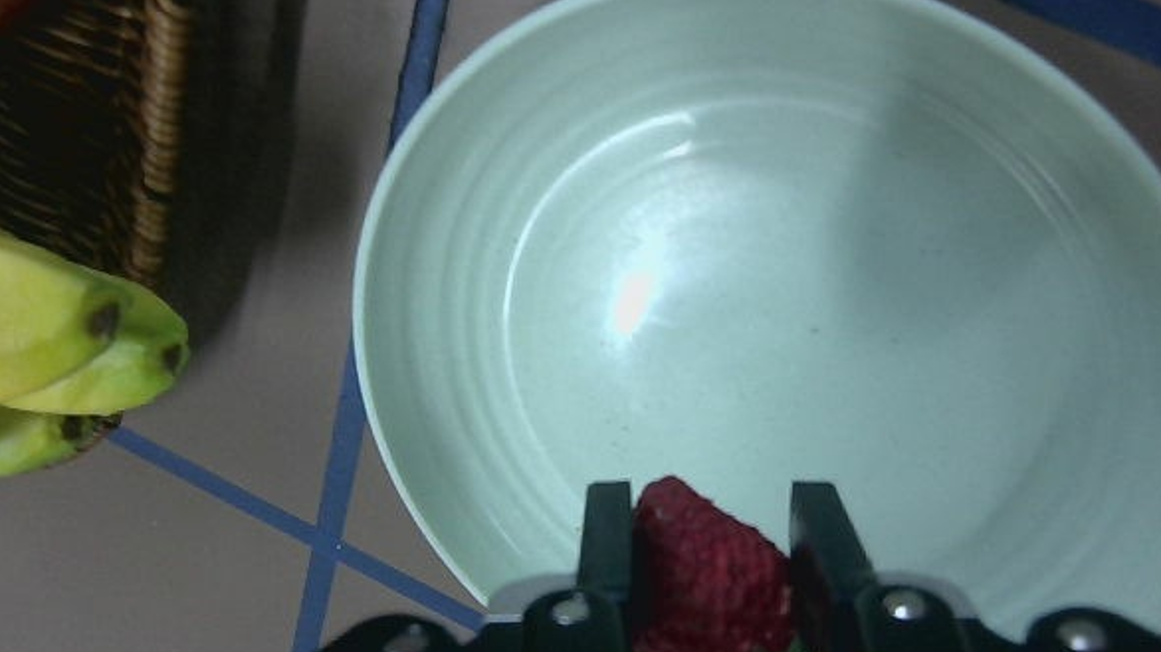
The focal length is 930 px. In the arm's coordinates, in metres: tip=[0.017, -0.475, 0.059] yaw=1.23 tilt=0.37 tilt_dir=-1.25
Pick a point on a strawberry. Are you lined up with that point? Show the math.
Strawberry: at (714, 631)
Spot straight below the gripper: (714, 536)
Error right in the picture ≈ 0.007 m
Error up in the picture ≈ 0.004 m
Picture right, in the arm's axes = (cos(yaw), sin(yaw)) = (cos(1.23), sin(1.23)) = (0.334, 0.942)
Picture up, in the arm's axes = (-sin(yaw), cos(yaw)) = (-0.942, 0.334)
Move = error right · picture right + error up · picture up = 0.007 · (0.334, 0.942) + 0.004 · (-0.942, 0.334) = (-0.001, 0.008) m
Target = tip + move = (0.017, -0.475) + (-0.001, 0.008) = (0.016, -0.467) m
Length of the move = √((-0.001)² + 0.008²) = 0.008 m
Lined up (within 0.02 m)? 0.008 < 0.02, so yes
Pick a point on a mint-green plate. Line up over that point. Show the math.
Mint-green plate: at (743, 228)
Spot straight below the gripper: (714, 536)
Error right in the picture ≈ -0.010 m (as if seen from straight overhead; perspective puts the point's pixel right of the landing spot)
Error up in the picture ≈ 0.031 m
Picture right, in the arm's axes = (cos(yaw), sin(yaw)) = (cos(1.23), sin(1.23)) = (0.334, 0.942)
Picture up, in the arm's axes = (-sin(yaw), cos(yaw)) = (-0.942, 0.334)
Move = error right · picture right + error up · picture up = -0.010 · (0.334, 0.942) + 0.031 · (-0.942, 0.334) = (-0.033, 0.001) m
Target = tip + move = (0.017, -0.475) + (-0.033, 0.001) = (-0.016, -0.474) m
Length of the move = √((-0.033)² + 0.001²) = 0.033 m
Lined up already (within 0.02 m)? 0.033 ≥ 0.02, so no
